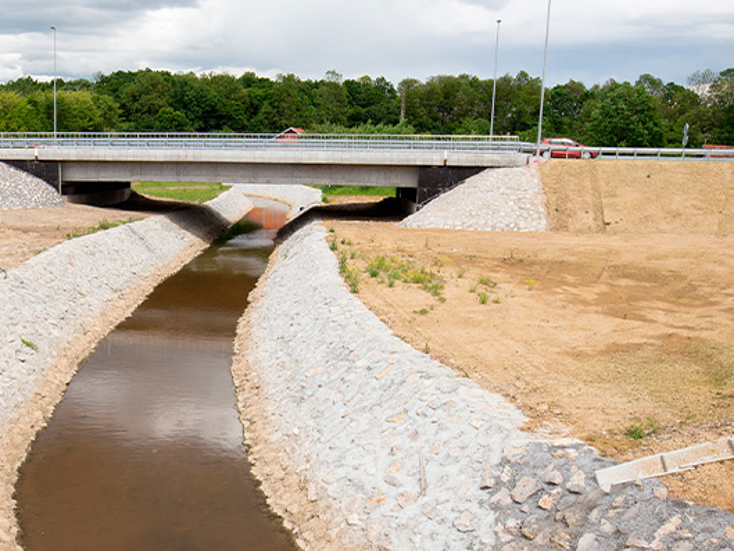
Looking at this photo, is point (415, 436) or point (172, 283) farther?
point (172, 283)

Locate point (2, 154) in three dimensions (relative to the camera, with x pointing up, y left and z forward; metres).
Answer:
(8.64, 25.86, 54.67)

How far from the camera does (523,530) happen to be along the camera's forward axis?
1268 cm

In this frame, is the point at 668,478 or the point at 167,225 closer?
the point at 668,478

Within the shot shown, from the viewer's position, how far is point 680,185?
50.6 m

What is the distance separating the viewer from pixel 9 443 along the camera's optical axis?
17.1 m

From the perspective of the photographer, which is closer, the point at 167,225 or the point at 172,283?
the point at 172,283

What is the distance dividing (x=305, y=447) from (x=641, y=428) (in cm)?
654

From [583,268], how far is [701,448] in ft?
70.7

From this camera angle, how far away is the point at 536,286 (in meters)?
30.3

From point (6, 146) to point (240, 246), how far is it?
66.2 ft

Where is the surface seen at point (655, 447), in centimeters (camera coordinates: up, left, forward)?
(-274, -448, 1412)

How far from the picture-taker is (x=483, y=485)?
13691mm

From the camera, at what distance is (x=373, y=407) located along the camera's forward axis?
1763cm

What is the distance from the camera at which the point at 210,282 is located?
38.2m

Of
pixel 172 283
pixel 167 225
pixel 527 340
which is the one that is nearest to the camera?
pixel 527 340

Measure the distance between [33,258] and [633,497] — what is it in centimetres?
2461

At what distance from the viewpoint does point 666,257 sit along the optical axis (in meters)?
37.1

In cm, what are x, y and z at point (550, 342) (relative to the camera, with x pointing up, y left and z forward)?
(-170, -453, 2214)

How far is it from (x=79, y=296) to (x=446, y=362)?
16.4m

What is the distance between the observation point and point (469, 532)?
1311cm

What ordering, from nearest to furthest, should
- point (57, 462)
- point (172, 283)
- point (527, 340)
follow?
point (57, 462), point (527, 340), point (172, 283)

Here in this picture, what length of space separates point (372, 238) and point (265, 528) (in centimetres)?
2756
